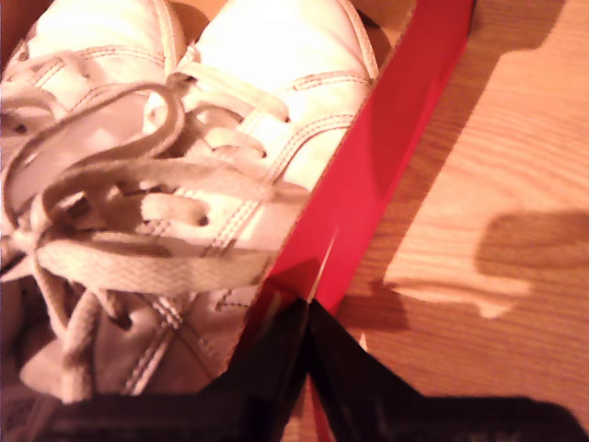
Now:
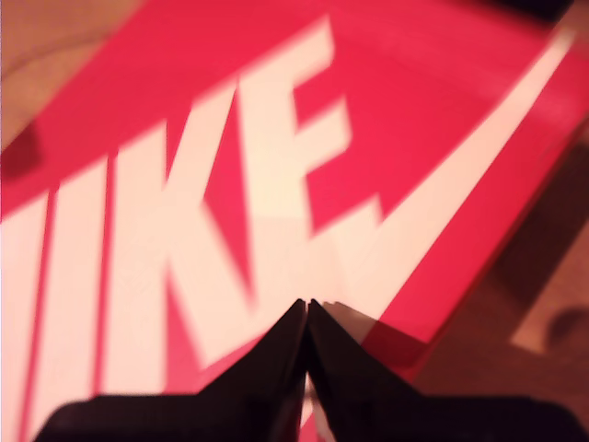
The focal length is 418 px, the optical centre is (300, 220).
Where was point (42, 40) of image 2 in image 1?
out of view
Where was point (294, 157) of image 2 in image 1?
out of view
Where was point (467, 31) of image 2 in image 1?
out of view
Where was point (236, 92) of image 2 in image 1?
out of view
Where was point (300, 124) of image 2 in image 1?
out of view
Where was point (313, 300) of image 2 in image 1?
on the gripper
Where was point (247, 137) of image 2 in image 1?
out of view
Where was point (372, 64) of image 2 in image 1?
out of view
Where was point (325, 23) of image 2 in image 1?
out of view
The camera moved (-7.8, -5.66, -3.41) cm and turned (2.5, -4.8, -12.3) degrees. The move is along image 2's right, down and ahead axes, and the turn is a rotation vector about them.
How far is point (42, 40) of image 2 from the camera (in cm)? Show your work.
Match in image 1: out of view, so can't triangulate
Depth ≈ 41.9 cm
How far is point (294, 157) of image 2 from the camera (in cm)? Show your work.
Match in image 1: out of view, so can't triangulate
Depth ≈ 16.9 cm
